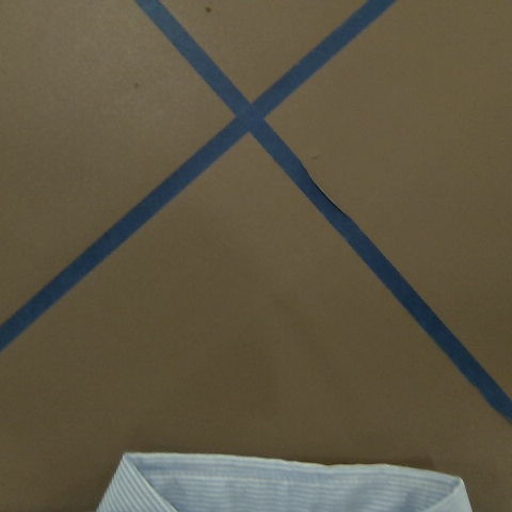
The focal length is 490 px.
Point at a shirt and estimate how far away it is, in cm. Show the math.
Location: (152, 482)
Opposite edges: (111, 482), (462, 482)
Size in the image = 462 - 111 = 351 px
Actual size ≈ 17.1 cm
Distance from the camera = focal length × actual size / size in the image = 490 × 17.1 / 351 = 23.9 cm
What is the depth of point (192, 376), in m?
0.249
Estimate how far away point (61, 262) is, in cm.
25.1
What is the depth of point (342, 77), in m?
0.256
